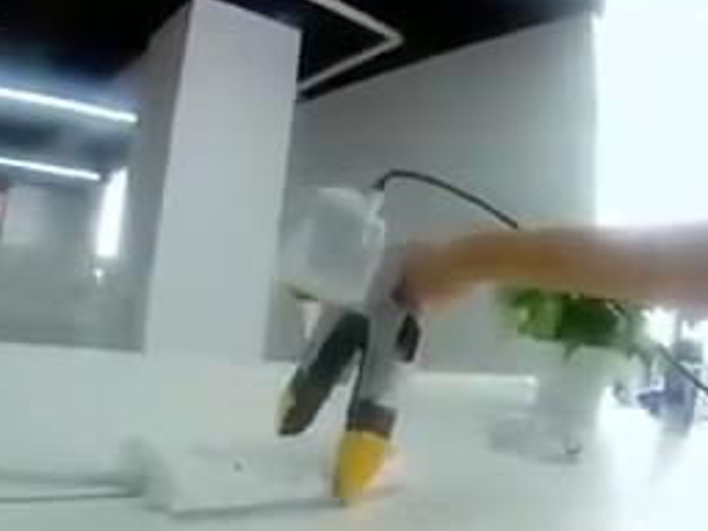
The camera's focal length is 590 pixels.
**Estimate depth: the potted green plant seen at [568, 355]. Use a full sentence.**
The estimated depth of the potted green plant seen at [568, 355] from the camera is 1.06m.

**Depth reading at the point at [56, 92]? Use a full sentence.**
The point at [56, 92] sits 4.23m from the camera.

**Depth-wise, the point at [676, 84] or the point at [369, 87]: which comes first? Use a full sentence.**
Looking at the point at [676, 84] and the point at [369, 87], the camera sits closer to the point at [676, 84].

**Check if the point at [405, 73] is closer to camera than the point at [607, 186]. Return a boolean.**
false

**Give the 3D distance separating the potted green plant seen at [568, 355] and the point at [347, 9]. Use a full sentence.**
As the crow flies, the potted green plant seen at [568, 355] to the point at [347, 9] is 2.66m.

